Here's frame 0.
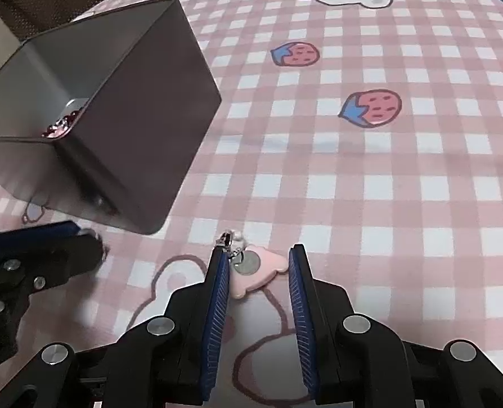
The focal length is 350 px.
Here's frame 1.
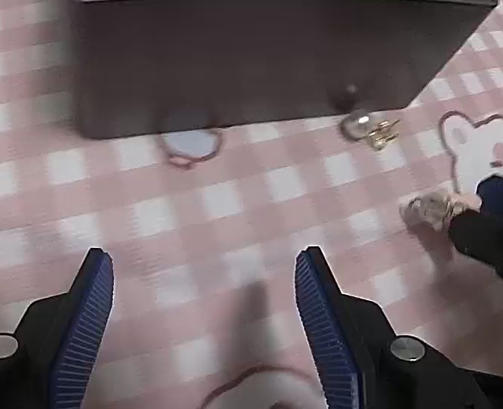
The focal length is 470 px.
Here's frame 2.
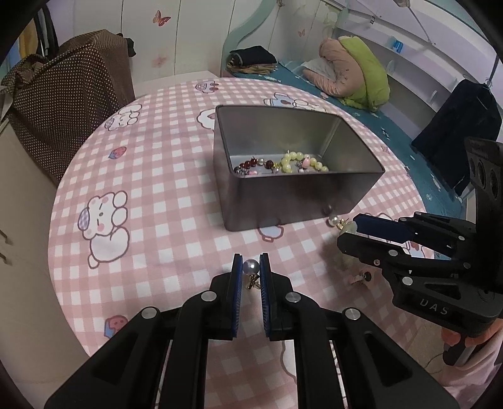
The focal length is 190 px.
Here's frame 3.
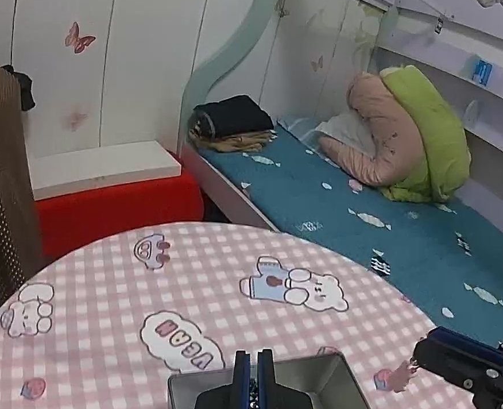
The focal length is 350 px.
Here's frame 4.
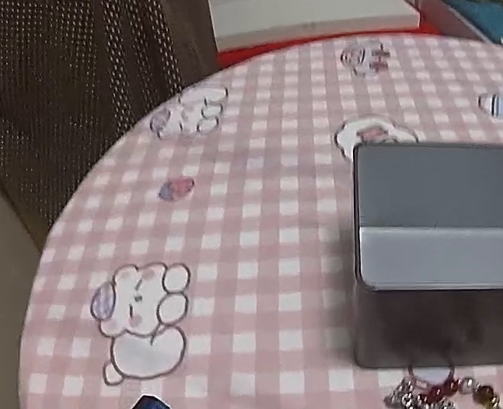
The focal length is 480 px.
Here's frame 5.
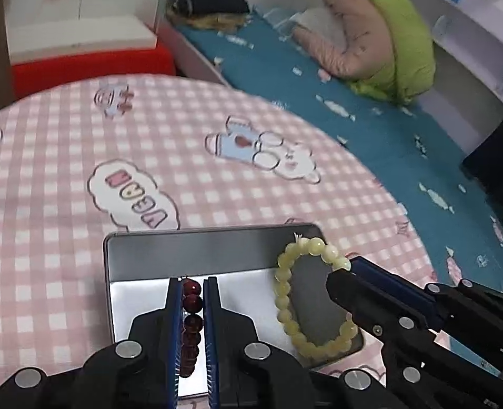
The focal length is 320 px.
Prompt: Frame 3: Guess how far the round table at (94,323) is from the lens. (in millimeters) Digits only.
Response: 327

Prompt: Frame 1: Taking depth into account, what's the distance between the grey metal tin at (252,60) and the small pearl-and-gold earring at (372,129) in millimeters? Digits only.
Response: 73

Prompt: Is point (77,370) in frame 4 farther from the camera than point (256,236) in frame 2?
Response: yes

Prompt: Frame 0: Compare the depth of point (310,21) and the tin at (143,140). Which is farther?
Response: point (310,21)

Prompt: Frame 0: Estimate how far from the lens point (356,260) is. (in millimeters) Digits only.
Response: 126

